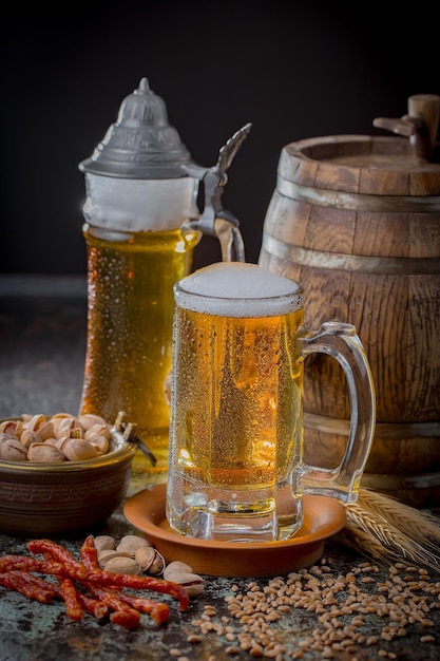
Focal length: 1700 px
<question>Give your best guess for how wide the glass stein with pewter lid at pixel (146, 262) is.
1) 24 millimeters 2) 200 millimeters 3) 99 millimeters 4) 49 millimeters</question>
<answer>3</answer>
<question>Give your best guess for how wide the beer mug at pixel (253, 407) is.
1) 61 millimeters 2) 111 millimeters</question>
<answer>2</answer>
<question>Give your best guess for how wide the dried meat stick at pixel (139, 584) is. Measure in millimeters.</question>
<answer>7 millimeters</answer>
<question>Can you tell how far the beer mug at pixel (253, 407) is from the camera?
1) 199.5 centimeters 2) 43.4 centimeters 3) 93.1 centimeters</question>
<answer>3</answer>
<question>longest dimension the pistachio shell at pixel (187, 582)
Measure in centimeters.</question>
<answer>2.3 centimeters</answer>
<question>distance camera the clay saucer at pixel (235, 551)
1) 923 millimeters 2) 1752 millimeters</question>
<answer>1</answer>
